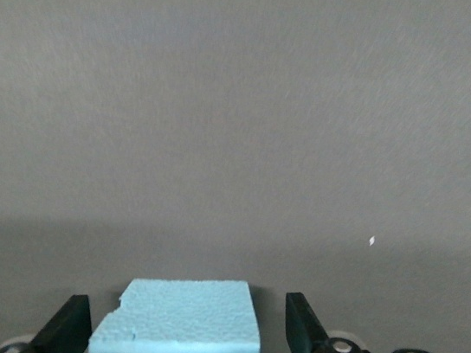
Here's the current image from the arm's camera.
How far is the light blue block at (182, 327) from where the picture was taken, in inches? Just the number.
4.9
